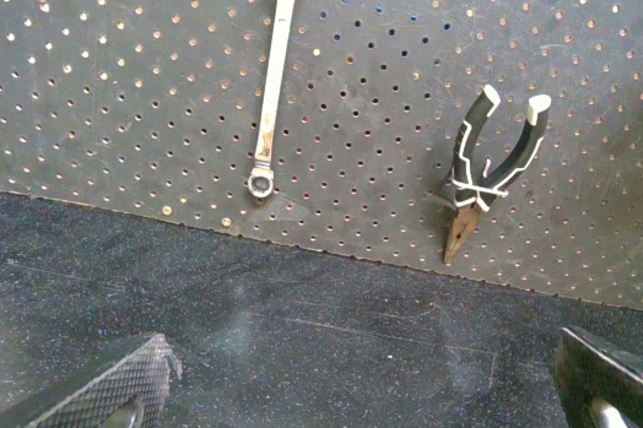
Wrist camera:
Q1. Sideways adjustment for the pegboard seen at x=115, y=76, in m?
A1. To line the gripper up with the pegboard seen at x=115, y=76, it needs to move 0.198 metres left.

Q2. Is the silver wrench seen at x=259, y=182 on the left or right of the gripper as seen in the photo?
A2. The silver wrench seen at x=259, y=182 lies to the gripper's left.

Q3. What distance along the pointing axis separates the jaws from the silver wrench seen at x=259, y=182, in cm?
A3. The axial distance from the jaws to the silver wrench seen at x=259, y=182 is 24.2 centimetres.

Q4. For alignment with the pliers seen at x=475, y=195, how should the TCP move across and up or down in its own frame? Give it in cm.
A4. In the gripper frame, pointing the fingers straight at the pliers seen at x=475, y=195 calls for a shift of 8.3 centimetres right and 5.6 centimetres down.

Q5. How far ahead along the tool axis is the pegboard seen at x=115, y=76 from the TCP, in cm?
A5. The forward distance from the fingertips along the gripper's axis to the pegboard seen at x=115, y=76 is 23.6 centimetres.

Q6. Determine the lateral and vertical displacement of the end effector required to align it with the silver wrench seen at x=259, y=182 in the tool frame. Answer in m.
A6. To center the silver wrench seen at x=259, y=182 on the tool axis, the gripper moves 0.095 metres left and 0.059 metres down.

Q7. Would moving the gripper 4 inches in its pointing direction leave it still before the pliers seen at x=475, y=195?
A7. yes

